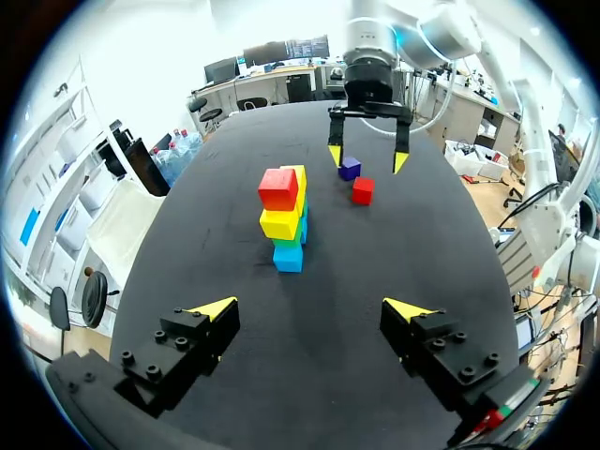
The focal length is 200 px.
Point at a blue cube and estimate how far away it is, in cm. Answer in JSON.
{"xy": [286, 257], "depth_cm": 23.0}
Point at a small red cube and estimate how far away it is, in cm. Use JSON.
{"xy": [363, 187], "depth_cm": 29.0}
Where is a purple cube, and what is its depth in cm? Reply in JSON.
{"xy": [349, 171], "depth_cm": 32.8}
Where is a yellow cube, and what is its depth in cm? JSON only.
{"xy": [279, 224], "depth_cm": 18.8}
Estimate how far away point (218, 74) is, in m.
2.055
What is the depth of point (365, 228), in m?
0.281
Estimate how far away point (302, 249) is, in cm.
26.8
